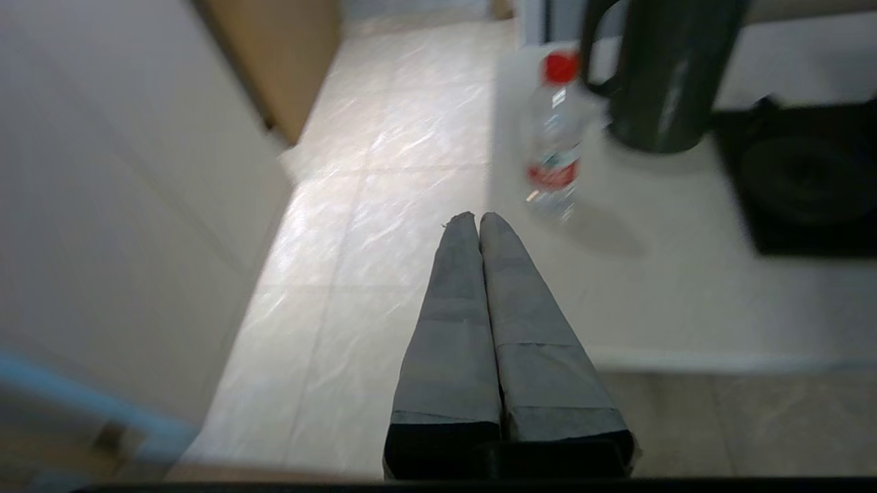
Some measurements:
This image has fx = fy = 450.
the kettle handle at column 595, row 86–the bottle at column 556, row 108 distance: 15.1 centimeters
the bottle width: 6.2 centimeters
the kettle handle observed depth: 57.0 centimeters
